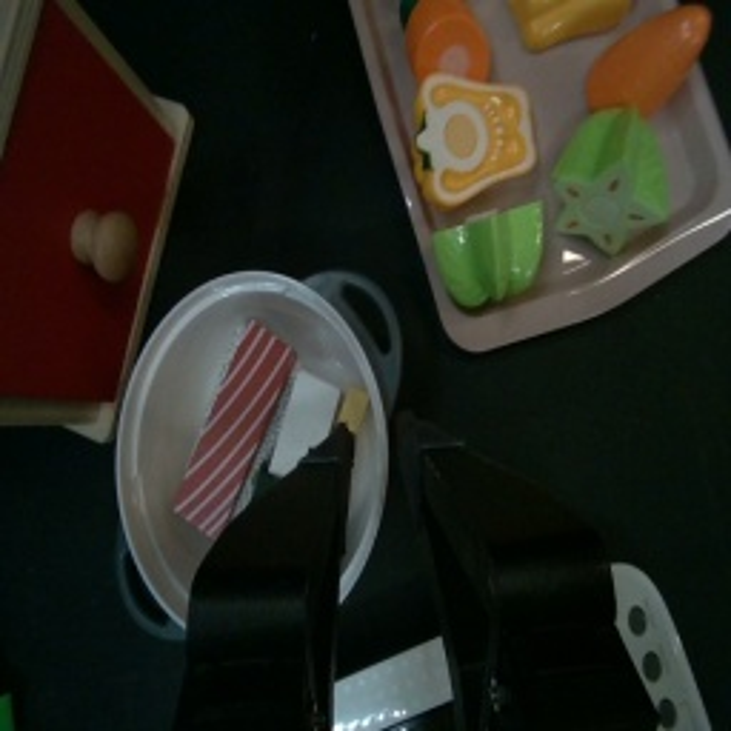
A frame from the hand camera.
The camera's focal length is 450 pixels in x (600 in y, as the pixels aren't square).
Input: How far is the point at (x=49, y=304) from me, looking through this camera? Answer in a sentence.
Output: The point at (x=49, y=304) lies at roughly 20.5 cm from the camera.
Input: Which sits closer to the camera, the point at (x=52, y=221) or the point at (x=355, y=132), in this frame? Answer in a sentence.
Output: Of the point at (x=52, y=221) and the point at (x=355, y=132), the camera is closer to the point at (x=52, y=221).
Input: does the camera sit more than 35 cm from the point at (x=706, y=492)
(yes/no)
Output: no
